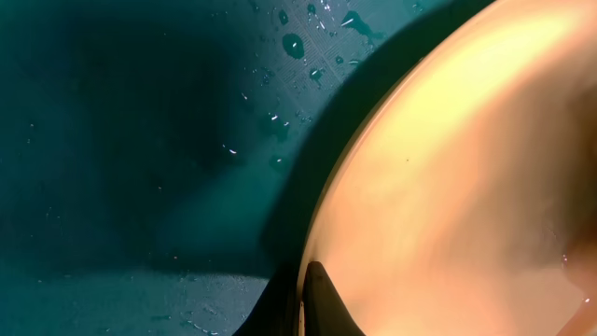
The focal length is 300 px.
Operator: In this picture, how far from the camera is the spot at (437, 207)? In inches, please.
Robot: 4.1 in
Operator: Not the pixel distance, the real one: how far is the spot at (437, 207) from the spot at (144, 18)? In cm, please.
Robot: 10.3 cm
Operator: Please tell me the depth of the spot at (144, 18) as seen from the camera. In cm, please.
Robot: 6.9 cm
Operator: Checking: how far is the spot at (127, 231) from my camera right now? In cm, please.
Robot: 8.4 cm
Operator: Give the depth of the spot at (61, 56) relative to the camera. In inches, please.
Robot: 2.7 in
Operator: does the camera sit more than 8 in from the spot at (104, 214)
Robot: No
